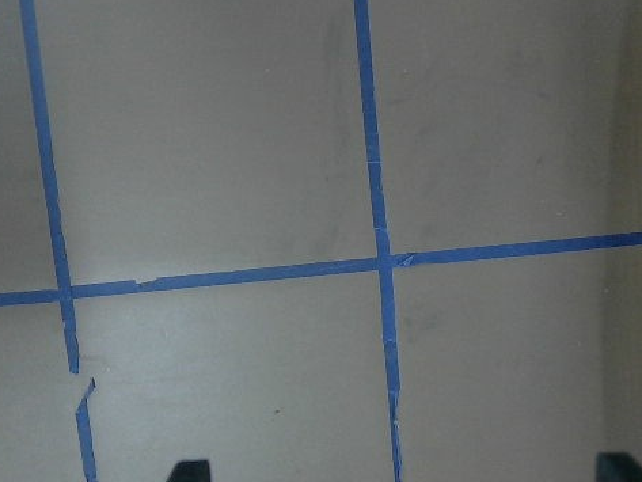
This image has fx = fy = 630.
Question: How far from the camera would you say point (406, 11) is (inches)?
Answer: Roughly 18 inches.

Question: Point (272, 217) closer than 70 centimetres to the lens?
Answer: Yep.

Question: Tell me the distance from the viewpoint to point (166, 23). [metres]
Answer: Roughly 0.46 metres.

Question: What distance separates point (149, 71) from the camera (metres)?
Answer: Roughly 0.47 metres.

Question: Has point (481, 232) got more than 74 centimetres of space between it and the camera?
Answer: Nope.

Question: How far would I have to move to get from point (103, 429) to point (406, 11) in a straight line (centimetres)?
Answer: Roughly 39 centimetres.

